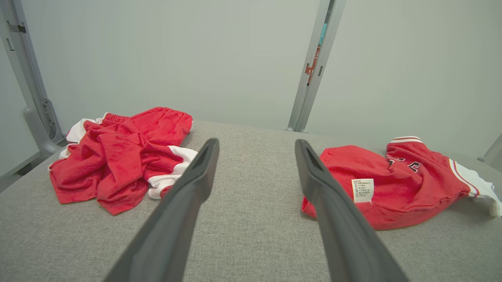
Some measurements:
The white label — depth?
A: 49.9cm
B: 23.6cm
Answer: B: 23.6cm
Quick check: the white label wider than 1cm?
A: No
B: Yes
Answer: B: Yes
